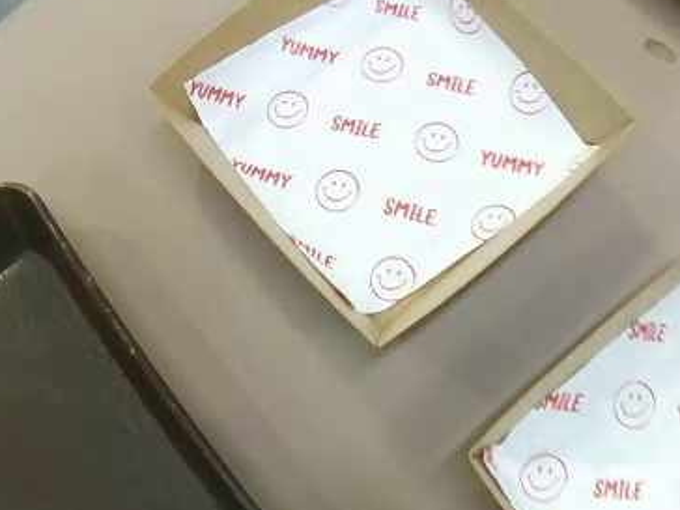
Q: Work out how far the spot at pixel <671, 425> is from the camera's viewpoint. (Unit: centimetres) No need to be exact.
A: Close to 24 cm.
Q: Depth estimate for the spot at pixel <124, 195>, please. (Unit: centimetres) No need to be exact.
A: Estimated at 29 cm.
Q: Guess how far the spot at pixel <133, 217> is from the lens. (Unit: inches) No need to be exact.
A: About 11 in.
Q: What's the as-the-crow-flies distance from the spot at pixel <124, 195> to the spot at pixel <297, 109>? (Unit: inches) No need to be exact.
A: About 3 in.
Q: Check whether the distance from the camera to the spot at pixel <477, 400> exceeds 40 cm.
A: No.
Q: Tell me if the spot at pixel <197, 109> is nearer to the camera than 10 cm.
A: No.
